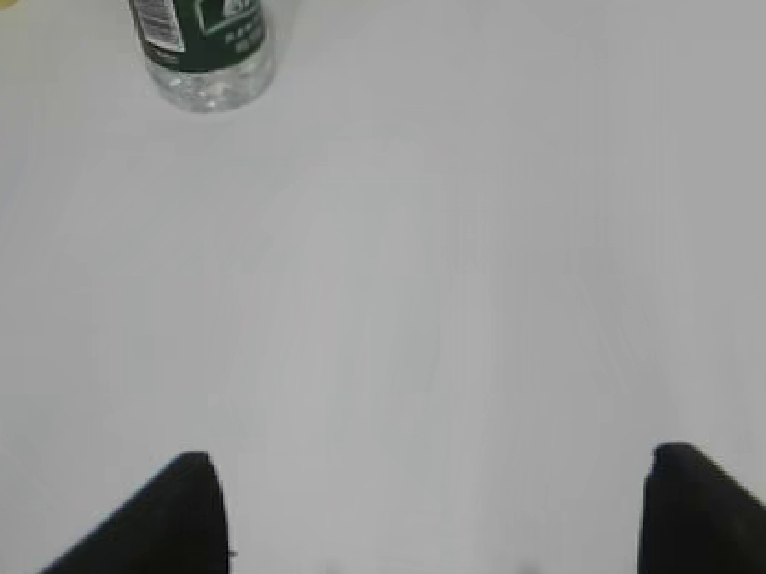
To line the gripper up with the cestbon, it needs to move 10 cm to the left.
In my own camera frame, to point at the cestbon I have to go up.
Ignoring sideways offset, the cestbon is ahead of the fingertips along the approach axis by 31 cm.
